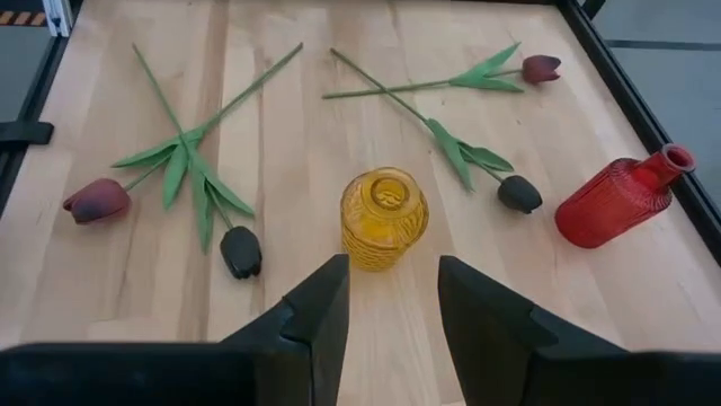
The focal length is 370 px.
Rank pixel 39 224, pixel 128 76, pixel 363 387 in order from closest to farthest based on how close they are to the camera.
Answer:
pixel 363 387
pixel 39 224
pixel 128 76

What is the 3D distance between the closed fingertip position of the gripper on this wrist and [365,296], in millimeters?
235

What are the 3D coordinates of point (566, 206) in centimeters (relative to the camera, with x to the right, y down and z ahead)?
(21.8, 0.2, 38.9)

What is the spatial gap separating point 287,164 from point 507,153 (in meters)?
0.26

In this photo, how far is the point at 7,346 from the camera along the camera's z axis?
28.0cm

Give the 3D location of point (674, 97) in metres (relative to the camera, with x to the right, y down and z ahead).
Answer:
(1.658, -0.572, 1.924)

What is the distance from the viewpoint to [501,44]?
54.7 centimetres

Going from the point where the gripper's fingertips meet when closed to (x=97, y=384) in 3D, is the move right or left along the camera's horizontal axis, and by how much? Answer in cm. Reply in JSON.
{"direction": "left", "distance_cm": 3.7}

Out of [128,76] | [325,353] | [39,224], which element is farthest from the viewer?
[128,76]

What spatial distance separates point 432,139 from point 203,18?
350mm

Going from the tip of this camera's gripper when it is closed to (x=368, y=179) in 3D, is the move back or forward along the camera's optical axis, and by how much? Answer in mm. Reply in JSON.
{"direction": "forward", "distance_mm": 173}

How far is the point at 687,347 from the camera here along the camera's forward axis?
35.0 centimetres

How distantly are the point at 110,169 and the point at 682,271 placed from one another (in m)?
0.61

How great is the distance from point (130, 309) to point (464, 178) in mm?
347

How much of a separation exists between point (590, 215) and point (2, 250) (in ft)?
1.77

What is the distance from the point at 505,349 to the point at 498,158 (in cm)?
39.1

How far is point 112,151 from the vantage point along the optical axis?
0.37 metres

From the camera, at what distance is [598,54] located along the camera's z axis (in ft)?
1.79

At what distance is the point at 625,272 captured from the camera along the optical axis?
382mm

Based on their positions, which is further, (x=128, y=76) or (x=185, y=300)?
(x=128, y=76)

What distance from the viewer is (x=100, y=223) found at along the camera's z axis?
13.21 inches

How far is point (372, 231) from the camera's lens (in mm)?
278

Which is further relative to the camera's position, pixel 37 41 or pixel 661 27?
pixel 661 27

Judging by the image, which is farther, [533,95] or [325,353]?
[533,95]

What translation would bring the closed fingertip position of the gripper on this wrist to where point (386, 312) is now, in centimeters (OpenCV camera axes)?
(1.1, 7.9, 22.1)

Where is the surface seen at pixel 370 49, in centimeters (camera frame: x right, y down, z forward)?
(1.0, -21.5, 50.3)

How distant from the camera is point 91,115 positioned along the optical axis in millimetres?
393
